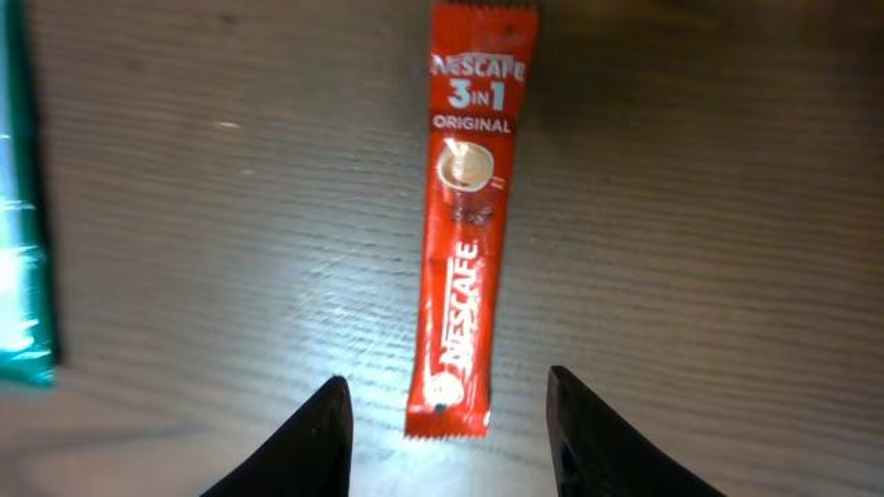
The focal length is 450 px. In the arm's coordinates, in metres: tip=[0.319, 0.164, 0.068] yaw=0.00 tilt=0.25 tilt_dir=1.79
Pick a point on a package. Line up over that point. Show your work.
Package: at (25, 326)
Spot straight below the gripper: (449, 308)
Gap right in the picture: about -0.166 m
Gap up in the picture: about -0.012 m
Picture right, in the arm's axes = (cos(yaw), sin(yaw)) = (cos(0.00), sin(0.00)) = (1.000, 0.000)
Picture up, in the arm's axes = (-sin(yaw), cos(yaw)) = (0.000, 1.000)
Move = gap right * picture right + gap up * picture up = -0.166 * (1.000, 0.000) + (-0.012) * (0.000, 1.000) = (-0.166, -0.012) m
Goal = tip + move = (0.319, 0.164) + (-0.166, -0.012) = (0.153, 0.152) m
Length of the move = sqrt((-0.166)^2 + (-0.012)^2) = 0.166 m
Lined up to begin with (within 0.02 m)? 0.166 >= 0.02, so no
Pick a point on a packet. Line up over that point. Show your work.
Packet: at (484, 33)
Spot straight below the gripper: (449, 308)
Gap right in the picture: about 0.010 m
Gap up in the picture: about 0.092 m
Picture right, in the arm's axes = (cos(yaw), sin(yaw)) = (cos(0.00), sin(0.00)) = (1.000, 0.000)
Picture up, in the arm's axes = (-sin(yaw), cos(yaw)) = (0.000, 1.000)
Move = gap right * picture right + gap up * picture up = 0.010 * (1.000, 0.000) + 0.092 * (0.000, 1.000) = (0.010, 0.092) m
Goal = tip + move = (0.319, 0.164) + (0.010, 0.092) = (0.329, 0.256) m
Length of the move = sqrt(0.010^2 + 0.092^2) = 0.093 m
Lined up to begin with (within 0.02 m)? 0.093 >= 0.02, so no
